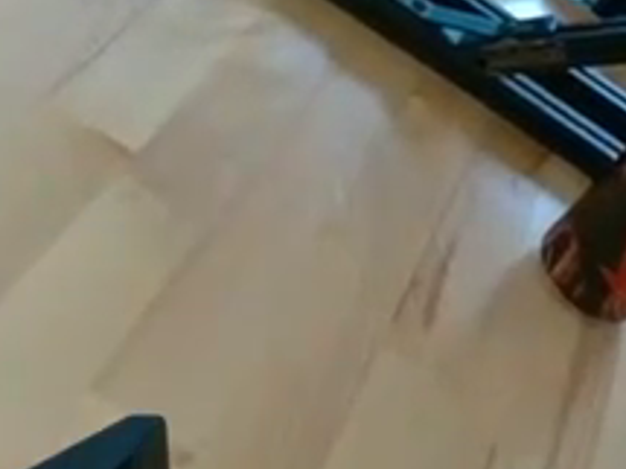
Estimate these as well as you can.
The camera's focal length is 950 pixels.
> What's the depth of the point at (x=548, y=415) in this frame?
A. 90.3 cm
B. 31.9 cm
C. 45.1 cm
D. 63.8 cm
C
> Please tell me the depth of the point at (x=240, y=152) as seen from the camera.
A. 22.2 cm
B. 47.1 cm
B
> distance camera the point at (x=94, y=217)
A. 82.1 cm
B. 41.3 cm
B
> Where along the depth axis is the point at (x=82, y=36), counting from the camera?
A. 47.5 cm
B. 33.1 cm
A
> What's the 3D distance the point at (x=548, y=415) to the point at (x=94, y=217)?
A. 48.4 cm
B. 11.2 cm
C. 23.3 cm
C
> Please tell me the depth of the point at (x=583, y=45) as seen from the camera.
A. 115.6 cm
B. 539.5 cm
C. 249.7 cm
D. 53.5 cm
D
